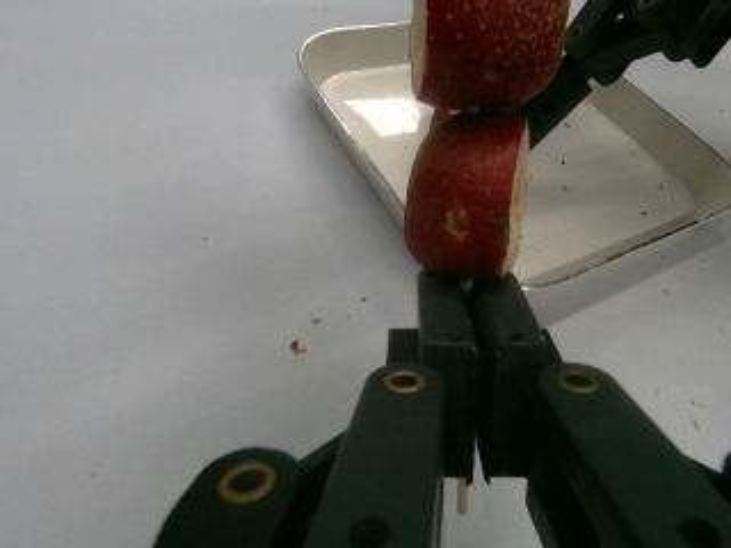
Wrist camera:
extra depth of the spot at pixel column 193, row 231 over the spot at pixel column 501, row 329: 3.4 inches.
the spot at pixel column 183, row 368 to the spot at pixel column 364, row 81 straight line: 6.0 inches.
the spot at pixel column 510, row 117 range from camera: 3.4 inches.
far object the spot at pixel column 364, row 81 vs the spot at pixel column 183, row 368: The spot at pixel column 364, row 81.
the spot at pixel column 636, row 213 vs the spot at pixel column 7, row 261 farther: The spot at pixel column 636, row 213.
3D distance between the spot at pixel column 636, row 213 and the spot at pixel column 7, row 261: 8.5 inches.
